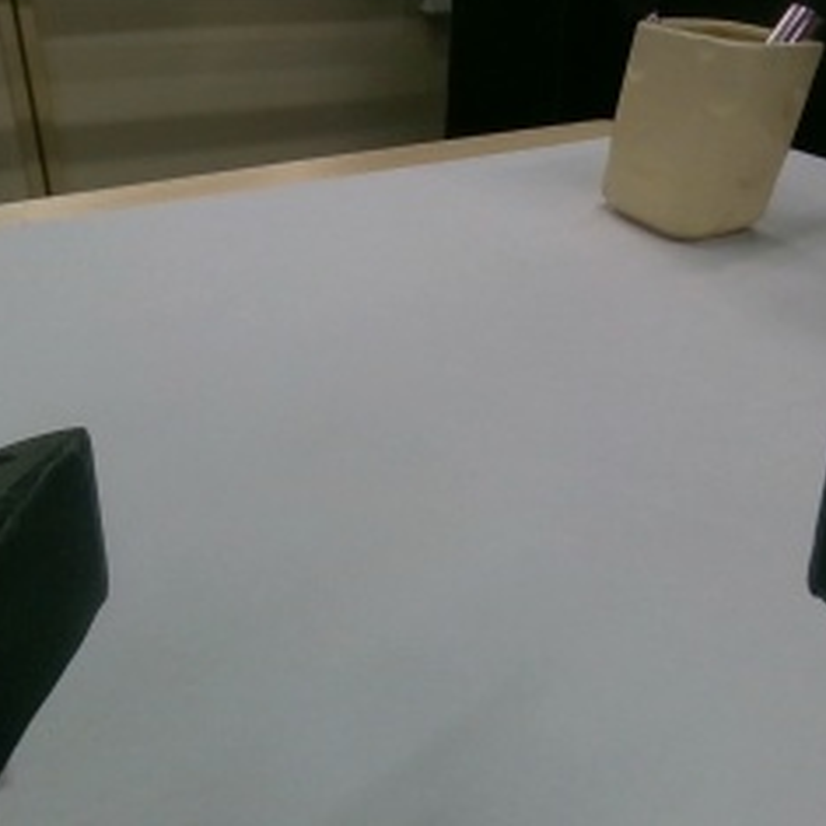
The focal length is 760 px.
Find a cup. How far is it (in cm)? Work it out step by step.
Pixel: (712, 96)
Edges: (620, 108), (787, 150)
Size in the image = √((787 - 620)² + (150 - 108)²) = 172 px
True size ≈ 9.6 cm
Depth = focal length · true size / size in the image = 760 · 9.6 / 172 = 42.4 cm
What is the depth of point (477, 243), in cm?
42.4
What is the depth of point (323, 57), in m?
1.616
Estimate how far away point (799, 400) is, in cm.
30.9
